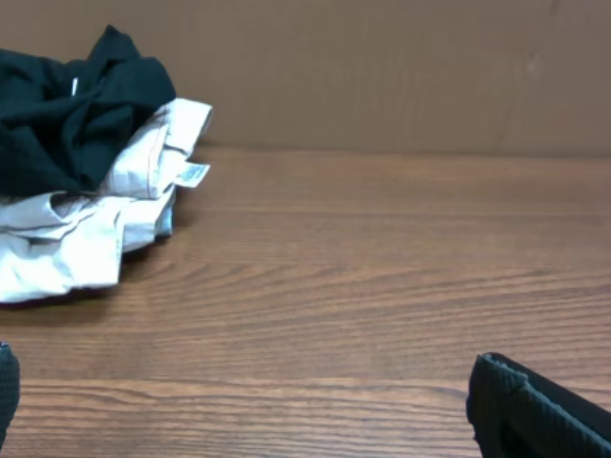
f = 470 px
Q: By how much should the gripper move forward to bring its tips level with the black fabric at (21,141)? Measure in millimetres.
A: Around 222 millimetres to go.
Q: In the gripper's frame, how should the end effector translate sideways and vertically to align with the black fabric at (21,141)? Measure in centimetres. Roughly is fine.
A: The gripper should go 15 centimetres to the left and 3 centimetres down.
